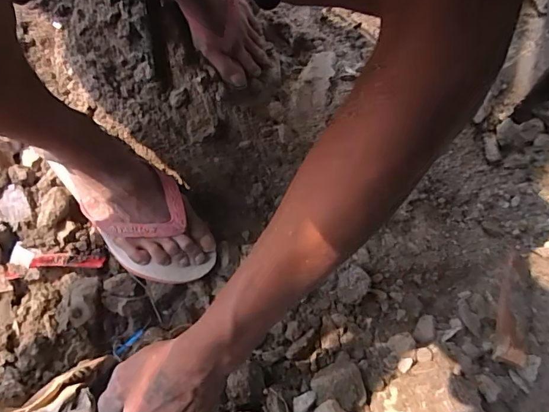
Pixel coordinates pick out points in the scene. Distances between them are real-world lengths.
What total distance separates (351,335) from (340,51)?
0.429 m

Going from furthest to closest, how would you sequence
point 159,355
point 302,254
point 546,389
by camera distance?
point 546,389
point 159,355
point 302,254

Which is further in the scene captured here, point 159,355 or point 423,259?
point 423,259

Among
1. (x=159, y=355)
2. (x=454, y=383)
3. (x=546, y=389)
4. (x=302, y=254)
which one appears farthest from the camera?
(x=546, y=389)

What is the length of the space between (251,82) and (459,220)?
0.371 m

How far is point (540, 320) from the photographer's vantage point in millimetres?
611

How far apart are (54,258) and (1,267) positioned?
57mm

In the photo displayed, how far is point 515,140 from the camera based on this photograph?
0.696 meters

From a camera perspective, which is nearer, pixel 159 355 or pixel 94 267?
pixel 159 355

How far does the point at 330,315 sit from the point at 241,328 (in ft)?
1.061

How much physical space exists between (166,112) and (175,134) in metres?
0.036

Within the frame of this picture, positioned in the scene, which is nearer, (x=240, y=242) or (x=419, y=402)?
(x=419, y=402)

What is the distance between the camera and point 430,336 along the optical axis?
1.888 ft

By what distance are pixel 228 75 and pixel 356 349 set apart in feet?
1.333

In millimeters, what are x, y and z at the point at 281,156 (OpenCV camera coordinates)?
(10, -70, 614)

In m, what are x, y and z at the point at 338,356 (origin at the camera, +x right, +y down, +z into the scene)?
(0.079, 0.185, 0.535)

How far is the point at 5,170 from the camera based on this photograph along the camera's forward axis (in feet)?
1.695

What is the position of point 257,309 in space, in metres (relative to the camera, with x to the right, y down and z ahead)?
(-0.011, 0.067, 0.281)

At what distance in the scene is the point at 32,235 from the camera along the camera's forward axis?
0.497 metres

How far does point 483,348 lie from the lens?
1.907 ft

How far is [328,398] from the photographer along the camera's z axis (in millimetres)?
491

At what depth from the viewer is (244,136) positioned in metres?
0.614

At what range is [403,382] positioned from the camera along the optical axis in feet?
1.680
